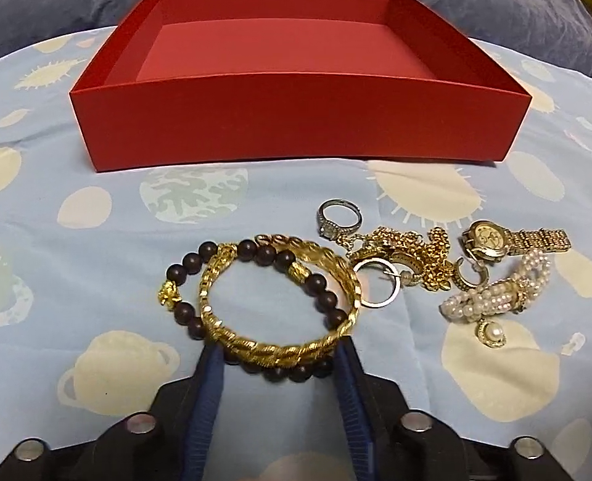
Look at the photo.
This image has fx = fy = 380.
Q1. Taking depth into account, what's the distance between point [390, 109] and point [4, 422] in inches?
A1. roughly 8.5 inches

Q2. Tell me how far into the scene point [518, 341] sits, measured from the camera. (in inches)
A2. Point [518, 341] sits about 5.4 inches away.

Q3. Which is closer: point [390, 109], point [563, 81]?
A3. Point [390, 109], by the look of it.

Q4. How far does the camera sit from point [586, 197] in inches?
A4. It's about 8.4 inches away.

